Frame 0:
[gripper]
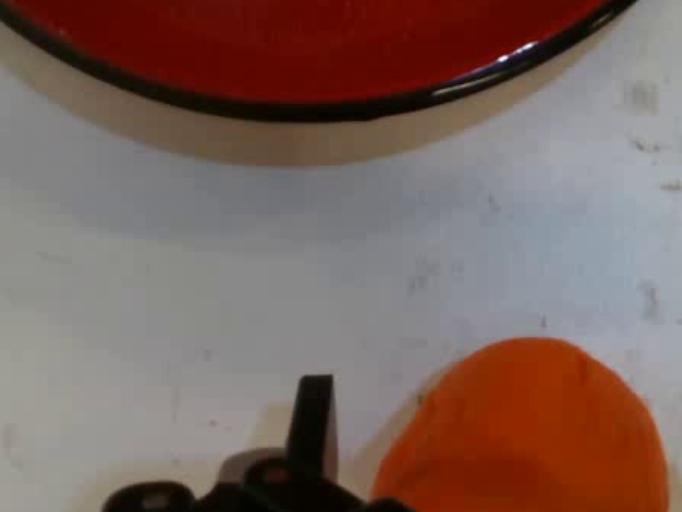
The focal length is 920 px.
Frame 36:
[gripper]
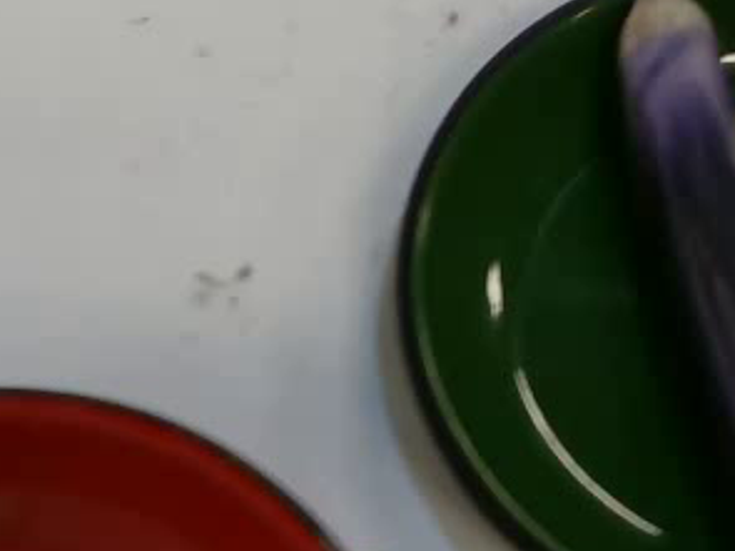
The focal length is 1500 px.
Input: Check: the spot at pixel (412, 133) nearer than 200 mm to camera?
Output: No
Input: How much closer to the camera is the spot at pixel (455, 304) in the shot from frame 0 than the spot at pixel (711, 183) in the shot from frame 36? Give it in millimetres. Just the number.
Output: 172
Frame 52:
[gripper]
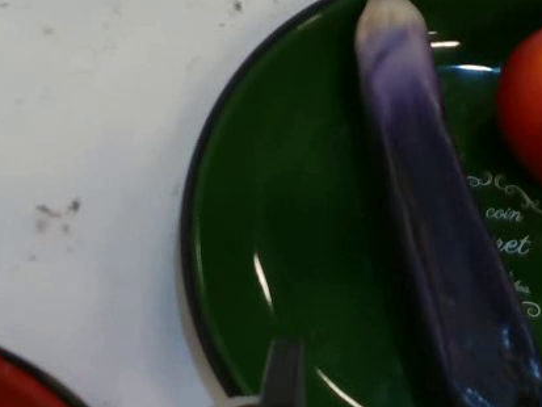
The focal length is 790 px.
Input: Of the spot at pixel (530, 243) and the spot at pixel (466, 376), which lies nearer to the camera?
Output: spot at pixel (466, 376)
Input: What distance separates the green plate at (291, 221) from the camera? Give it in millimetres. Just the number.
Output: 321
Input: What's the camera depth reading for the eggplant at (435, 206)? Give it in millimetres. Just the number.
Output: 283
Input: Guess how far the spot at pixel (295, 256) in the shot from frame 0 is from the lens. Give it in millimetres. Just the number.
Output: 258
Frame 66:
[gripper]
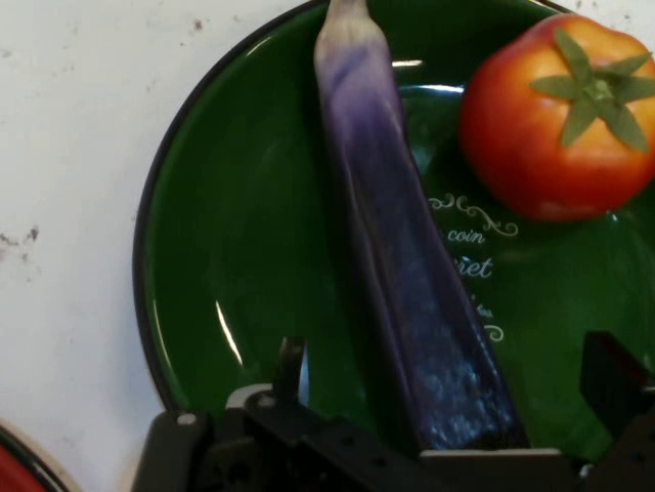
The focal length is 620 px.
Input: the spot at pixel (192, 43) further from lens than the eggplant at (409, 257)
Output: Yes
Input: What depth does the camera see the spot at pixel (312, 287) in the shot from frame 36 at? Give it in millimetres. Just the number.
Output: 462
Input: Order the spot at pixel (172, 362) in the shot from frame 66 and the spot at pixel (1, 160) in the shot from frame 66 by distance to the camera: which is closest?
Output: spot at pixel (172, 362) in the shot from frame 66
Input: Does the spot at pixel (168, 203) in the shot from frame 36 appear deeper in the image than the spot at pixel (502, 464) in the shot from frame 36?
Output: Yes
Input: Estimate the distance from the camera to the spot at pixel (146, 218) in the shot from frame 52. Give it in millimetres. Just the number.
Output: 330
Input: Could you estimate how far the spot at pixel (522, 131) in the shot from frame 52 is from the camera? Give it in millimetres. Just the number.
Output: 293
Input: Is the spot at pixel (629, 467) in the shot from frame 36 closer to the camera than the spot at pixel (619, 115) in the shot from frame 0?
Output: No
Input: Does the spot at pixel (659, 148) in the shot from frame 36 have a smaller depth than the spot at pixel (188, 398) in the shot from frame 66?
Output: No
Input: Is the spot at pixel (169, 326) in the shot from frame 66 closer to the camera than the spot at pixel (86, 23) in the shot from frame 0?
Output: Yes
